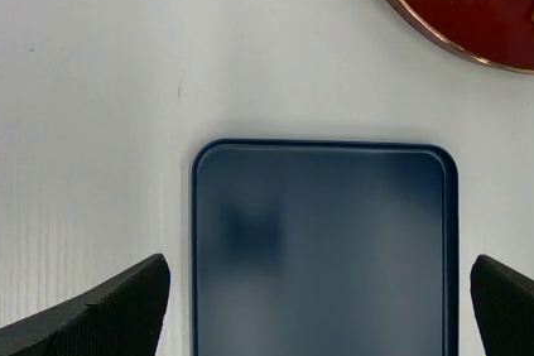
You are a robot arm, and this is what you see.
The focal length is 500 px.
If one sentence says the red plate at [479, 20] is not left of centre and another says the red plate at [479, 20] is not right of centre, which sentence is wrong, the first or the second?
The second.
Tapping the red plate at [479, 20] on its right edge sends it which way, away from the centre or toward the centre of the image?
Toward the centre.
